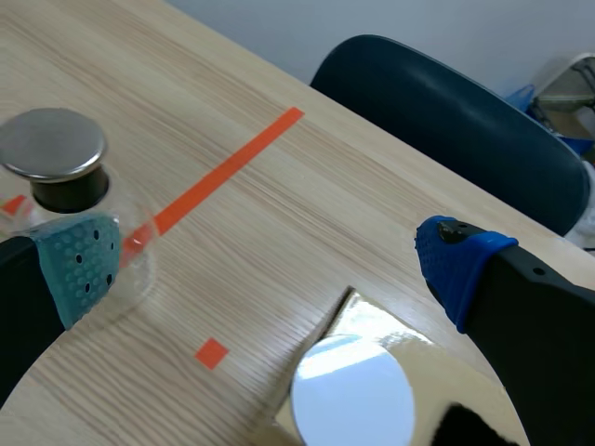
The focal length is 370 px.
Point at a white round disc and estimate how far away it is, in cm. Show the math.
Pixel: (351, 394)
Edges: (291, 390), (412, 390)
Size in the image = 412 - 291 = 121 px
Real size ≈ 7.2 cm
Distance = focal length * real size / size in the image = 370 * 7.2 / 121 = 22.0 cm
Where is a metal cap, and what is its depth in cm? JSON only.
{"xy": [48, 144], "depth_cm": 18.7}
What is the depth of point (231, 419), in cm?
27.0
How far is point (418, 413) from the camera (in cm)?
20.5
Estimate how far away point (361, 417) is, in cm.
19.7
